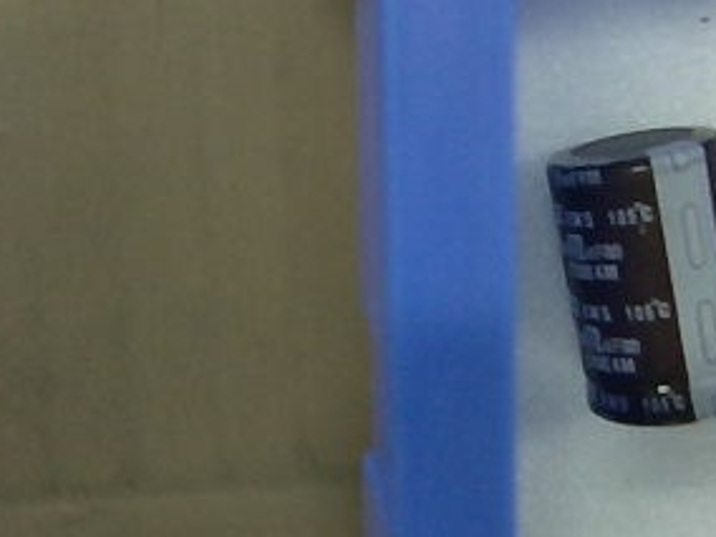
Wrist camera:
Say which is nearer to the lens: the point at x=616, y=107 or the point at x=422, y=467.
The point at x=422, y=467.
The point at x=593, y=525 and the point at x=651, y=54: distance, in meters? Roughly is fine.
0.11 m.
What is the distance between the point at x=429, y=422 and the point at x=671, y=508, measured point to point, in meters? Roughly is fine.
0.20 m.
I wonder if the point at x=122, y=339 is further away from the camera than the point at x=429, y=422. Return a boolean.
True
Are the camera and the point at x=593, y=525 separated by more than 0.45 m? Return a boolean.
False
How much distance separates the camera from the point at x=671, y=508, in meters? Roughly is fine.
0.29 m.
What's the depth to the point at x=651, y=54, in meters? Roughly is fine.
0.26 m.
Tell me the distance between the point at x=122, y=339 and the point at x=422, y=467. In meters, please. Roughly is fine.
0.18 m.
